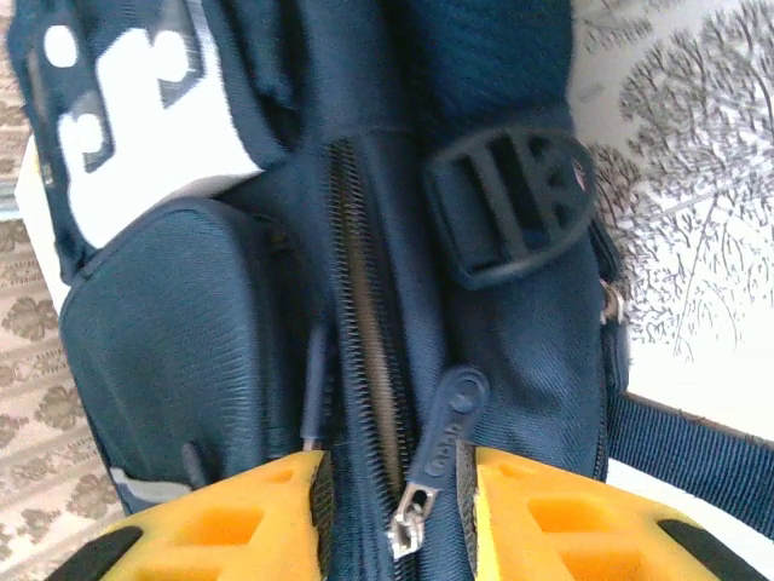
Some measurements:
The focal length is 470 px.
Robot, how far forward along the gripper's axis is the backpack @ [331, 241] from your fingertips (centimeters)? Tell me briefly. 3.6 cm ahead.
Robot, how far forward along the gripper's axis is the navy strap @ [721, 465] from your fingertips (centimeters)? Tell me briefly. 2.9 cm ahead.
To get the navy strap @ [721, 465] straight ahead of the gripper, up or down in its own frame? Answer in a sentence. Move the gripper down.
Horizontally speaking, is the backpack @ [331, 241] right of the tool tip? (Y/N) N
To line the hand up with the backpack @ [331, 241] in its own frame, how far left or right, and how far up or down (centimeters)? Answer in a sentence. You'd move 1.5 cm to the left and 3.5 cm up.
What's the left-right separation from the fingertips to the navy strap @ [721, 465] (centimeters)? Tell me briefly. 9.3 cm to the right, approximately.
